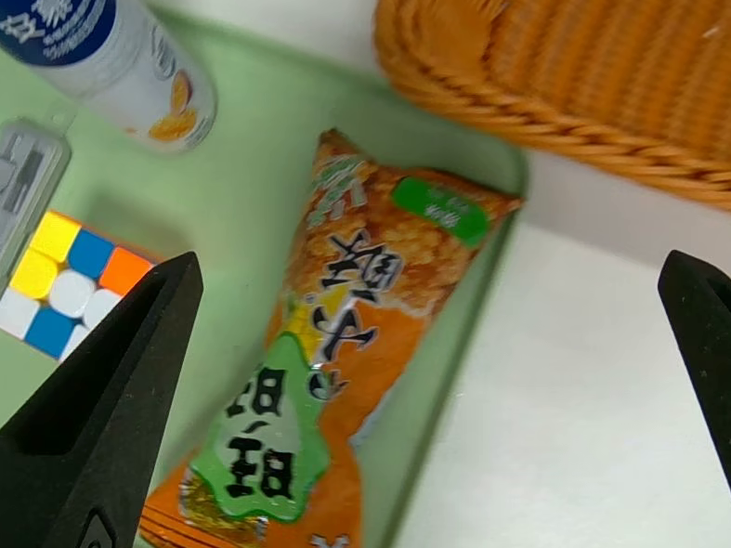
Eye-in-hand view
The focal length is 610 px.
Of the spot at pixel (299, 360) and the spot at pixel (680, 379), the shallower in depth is the spot at pixel (299, 360).
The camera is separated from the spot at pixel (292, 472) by 0.232 m.
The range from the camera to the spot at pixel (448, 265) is 0.258 m.
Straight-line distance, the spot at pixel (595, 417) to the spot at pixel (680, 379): 0.044 m.
